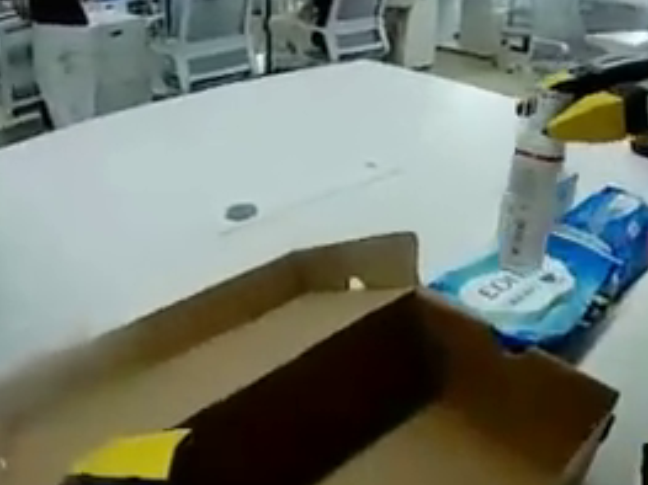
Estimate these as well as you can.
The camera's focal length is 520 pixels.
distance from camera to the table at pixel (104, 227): 61.9 cm.
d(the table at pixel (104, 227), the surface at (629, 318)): 60.1 cm.
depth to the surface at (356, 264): 40.9 cm.
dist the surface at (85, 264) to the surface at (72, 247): 4.9 cm.
